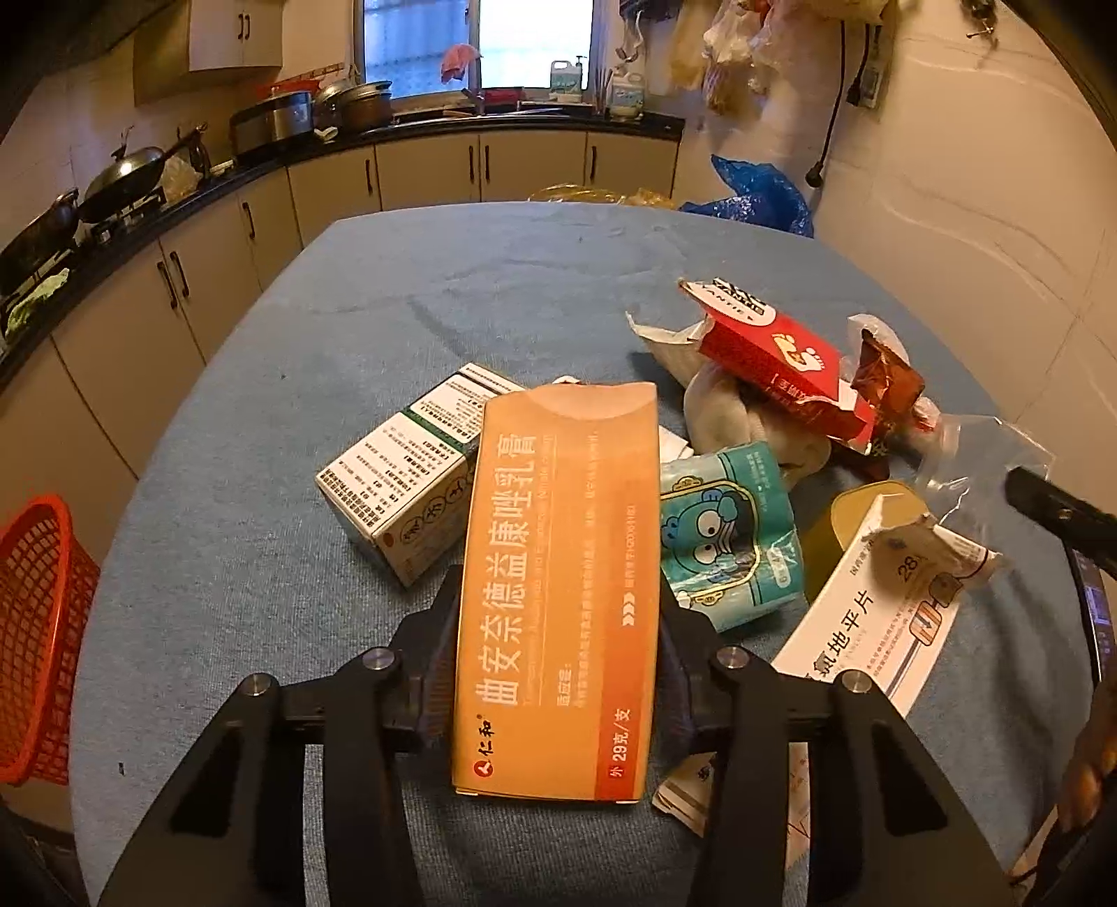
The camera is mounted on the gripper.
Q: At which pixel can you see a blue tablecloth, and how far away, in cm?
A: x=419, y=294, 27.6 cm
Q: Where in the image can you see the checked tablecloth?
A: I can't spot any checked tablecloth.
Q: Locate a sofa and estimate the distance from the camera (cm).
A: There isn't a sofa in this view.
Q: camera to the torn red carton distance pls
Answer in cm.
A: Looks like 13.0 cm.
Q: How much is the width of the long orange medicine box? Answer in cm.
A: Looks like 4.5 cm.
